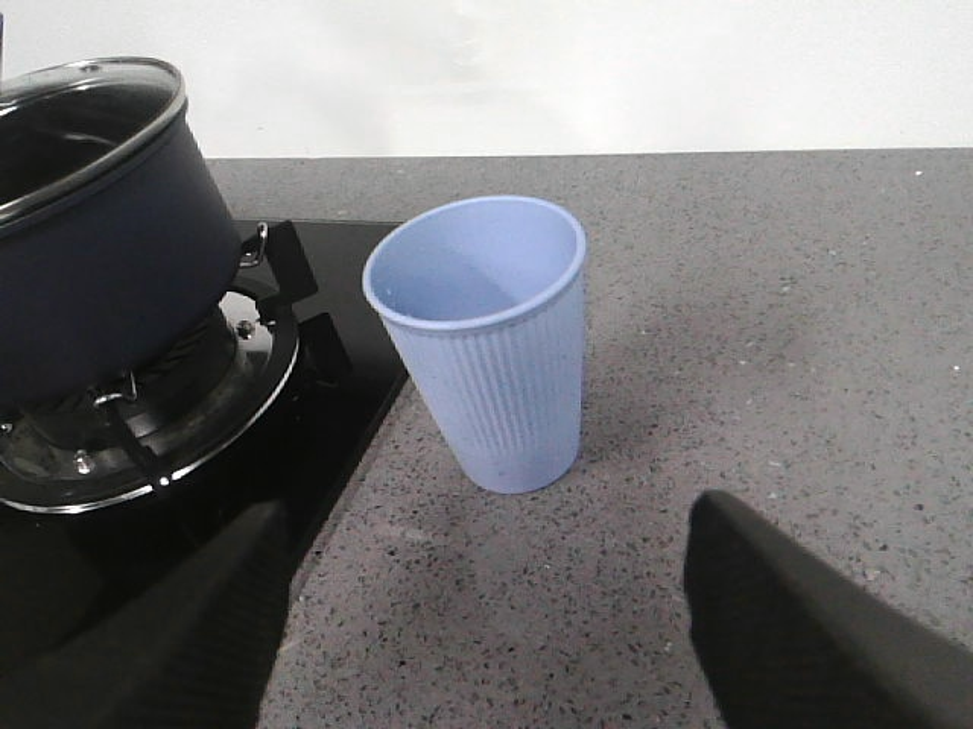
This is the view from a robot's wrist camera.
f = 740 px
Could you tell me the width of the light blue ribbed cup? ~7.1 centimetres
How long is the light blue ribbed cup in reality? ~11.8 centimetres
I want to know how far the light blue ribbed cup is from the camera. ~24.5 centimetres
